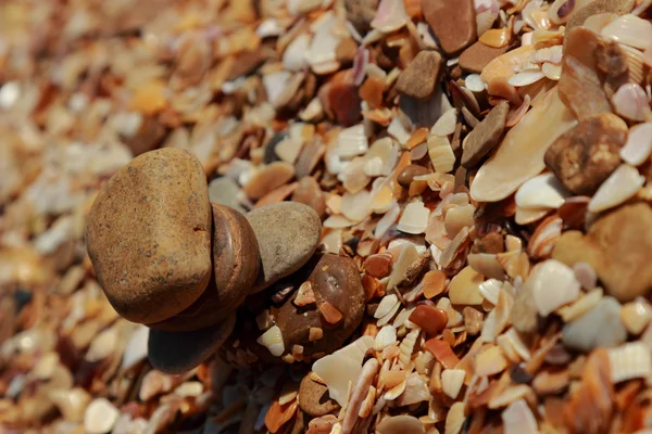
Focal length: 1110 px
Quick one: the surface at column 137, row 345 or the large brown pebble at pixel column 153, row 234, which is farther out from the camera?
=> the surface at column 137, row 345
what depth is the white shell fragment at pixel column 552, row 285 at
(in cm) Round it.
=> 23 centimetres
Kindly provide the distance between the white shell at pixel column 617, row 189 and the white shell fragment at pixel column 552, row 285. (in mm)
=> 24 millimetres
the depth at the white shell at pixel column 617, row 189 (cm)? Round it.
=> 23 centimetres
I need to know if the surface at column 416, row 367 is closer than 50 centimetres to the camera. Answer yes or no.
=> yes
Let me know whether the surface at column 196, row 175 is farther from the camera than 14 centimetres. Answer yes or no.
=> yes
